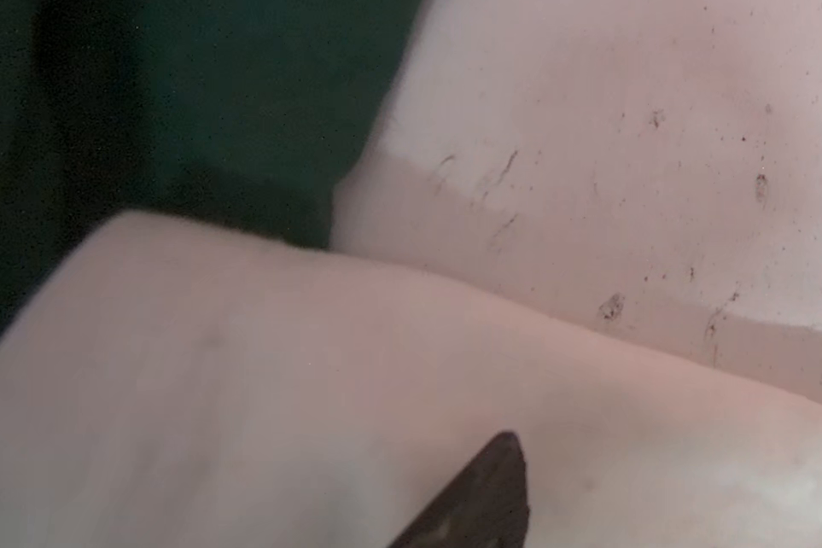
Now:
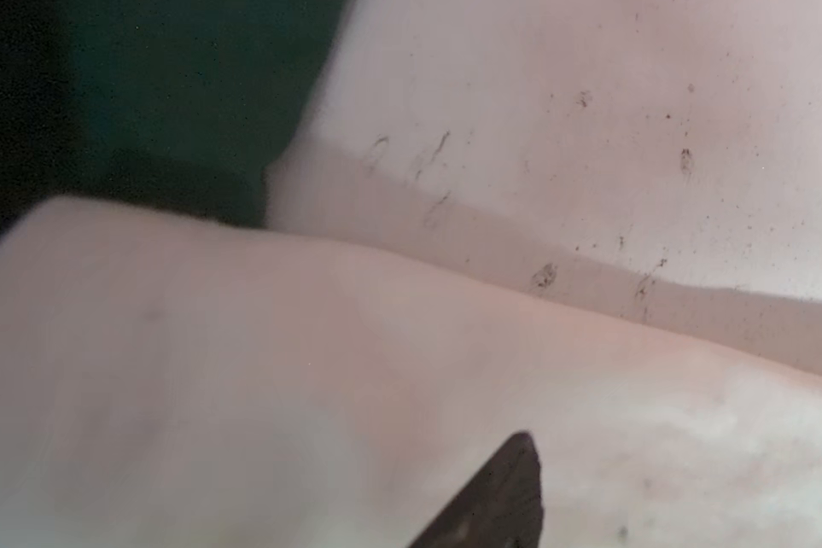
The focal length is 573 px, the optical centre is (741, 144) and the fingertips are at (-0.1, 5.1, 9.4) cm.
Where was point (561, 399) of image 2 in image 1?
[627, 449]
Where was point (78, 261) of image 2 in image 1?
[140, 280]
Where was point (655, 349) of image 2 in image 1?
[727, 395]
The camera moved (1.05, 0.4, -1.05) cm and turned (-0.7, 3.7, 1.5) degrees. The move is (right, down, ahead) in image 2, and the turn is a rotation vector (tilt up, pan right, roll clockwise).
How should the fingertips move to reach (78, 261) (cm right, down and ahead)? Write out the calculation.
In image 1: (140, 280)
Lens distortion: small
With the camera's turn undone = (140, 280) rotated by (0.7, -3.7, -1.5) degrees = (63, 300)
Parallax in y = 300 - 261 = 39 px
Pixels from centre = 300 - 144 = 156 px
Depth = (focal length * move down - pixels from centre * move ahead) / parallax = (573 * 0.4 - 156 * (-1.05)) / 39 = (229.2 - (-163.8)) / 39 = 393 / 39 = 10.1 cm
Right of the camera ≈ -11.7 cm
Down from the camera ≈ 1.9 cm
From the fingertips = (right, down, depth) - fingertips = (-11.7, 1.9, 10.1) - (-0.1, 5.1, 9.4) = (-11.6, -3.2, 0.7) cm
Between the fingers? no
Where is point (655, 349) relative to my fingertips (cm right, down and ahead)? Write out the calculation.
In image 1: (727, 395)
Lens distortion: small
With the camera's turn undone = (727, 395) rotated by (0.7, -3.7, -1.5) degrees = (697, 388)
Parallax in x = 697 - 655 = 42 px
Pixels from centre = 697 - 741 = -44 px
Depth = (focal length * move right - pixels from centre * move ahead) / parallax = (573 * 1.05 - (-44) * (-1.05)) / 42 = (601.65 - 46.2) / 42 = 555.45 / 42 = 13.2 cm
Right of the camera ≈ -2.0 cm
Down from the camera ≈ 4.4 cm
From the fingertips = (right, down, depth) - fingertips = (-2.0, 4.4, 13.2) - (-0.1, 5.1, 9.4) = (-1.9, -0.7, 3.8) cm
Between the fingers? no
